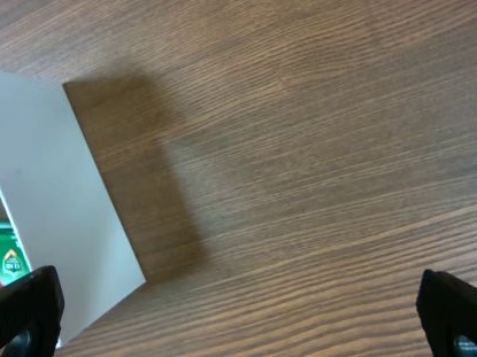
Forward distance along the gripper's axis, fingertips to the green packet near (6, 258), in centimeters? About 16.5cm.
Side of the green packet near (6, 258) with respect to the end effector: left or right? Left, no doubt.
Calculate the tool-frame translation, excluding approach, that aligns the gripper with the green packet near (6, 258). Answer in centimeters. It's 20.1cm to the left and 13.7cm down.
